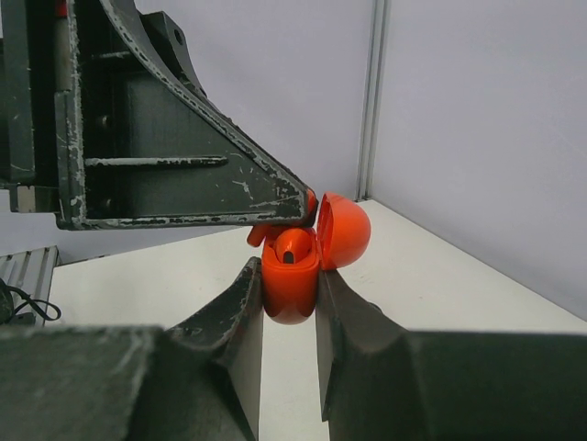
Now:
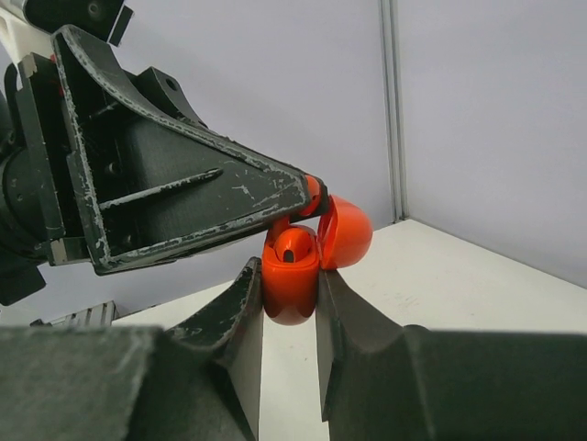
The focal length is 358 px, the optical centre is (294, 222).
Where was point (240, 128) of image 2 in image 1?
[216, 81]
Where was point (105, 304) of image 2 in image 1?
[46, 249]
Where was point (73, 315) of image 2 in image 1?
[9, 257]
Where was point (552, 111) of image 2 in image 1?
[522, 116]
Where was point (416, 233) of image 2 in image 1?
[377, 215]
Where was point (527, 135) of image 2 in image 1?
[495, 135]
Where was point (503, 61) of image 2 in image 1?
[486, 58]
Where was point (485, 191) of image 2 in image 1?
[447, 183]
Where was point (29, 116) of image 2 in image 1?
moved
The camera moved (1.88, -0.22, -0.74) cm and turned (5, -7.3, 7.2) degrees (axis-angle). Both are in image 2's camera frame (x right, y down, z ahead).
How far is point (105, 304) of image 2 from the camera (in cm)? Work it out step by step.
Match in image 1: (46, 249)
Lens distortion: small
Without the rotation = (46, 249) rotated by (-5, 7.3, -7.2) degrees = (112, 304)
Shift in x = 112 - 105 = 7 px, too small to triangulate
Depth ≈ 73.1 cm
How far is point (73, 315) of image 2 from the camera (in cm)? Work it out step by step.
Match in image 1: (9, 257)
Lens distortion: small
Without the rotation = (9, 257) rotated by (-5, 7.3, -7.2) degrees = (81, 315)
Shift in x = 81 - 73 = 8 px, too small to triangulate
Depth ≈ 71.2 cm
